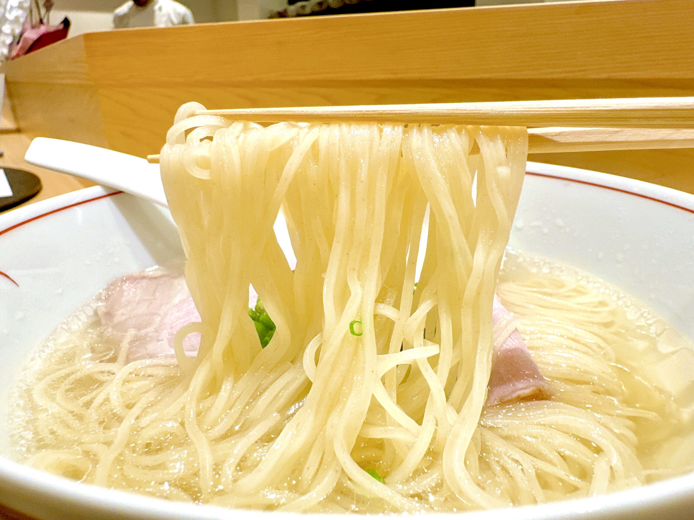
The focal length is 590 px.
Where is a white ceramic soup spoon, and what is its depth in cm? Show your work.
Position in the image: (99, 166)
Opposite edges: (30, 145), (163, 187)
Size in the image = sqrt((163 - 30)**2 + (187 - 145)**2) = 139 px
Real size ~ 5.0 cm
Depth = focal length * real size / size in the image = 590 * 5.0 / 139 = 21.2 cm
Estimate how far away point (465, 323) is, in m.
0.13
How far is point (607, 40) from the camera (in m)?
0.21
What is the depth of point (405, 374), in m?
0.14
